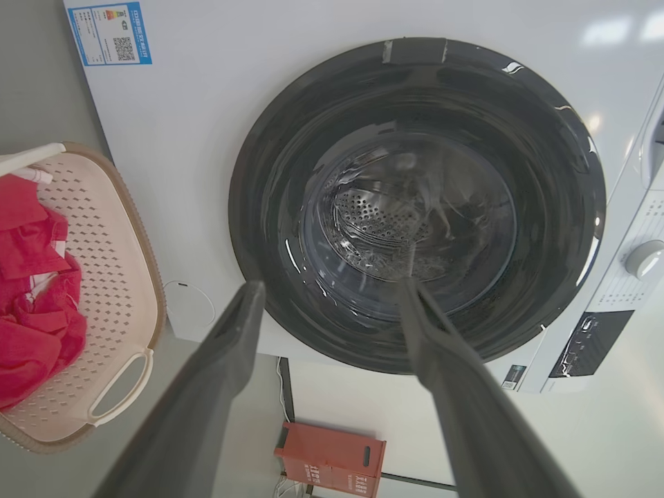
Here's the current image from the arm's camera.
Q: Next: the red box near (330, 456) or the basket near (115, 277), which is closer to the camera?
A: The basket.
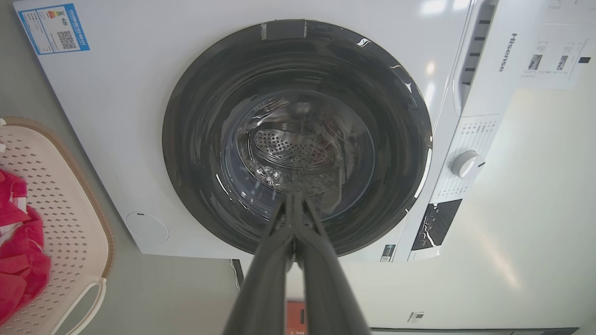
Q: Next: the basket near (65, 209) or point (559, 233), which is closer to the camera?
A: The basket near (65, 209).
